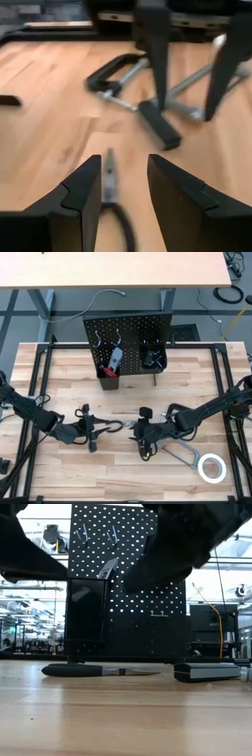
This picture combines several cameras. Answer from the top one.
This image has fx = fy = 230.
What's the camera depth reading for the pliers @ (x=111, y=183)?
~25.0 centimeters
Give the vertical distance between the gripper's pointing direction and the pliers @ (x=111, y=183) in the hand-mounted camera view.
down: 8.7 centimeters
I need to line up with the pliers @ (x=111, y=183). How far sideways?
left: 0.4 centimeters
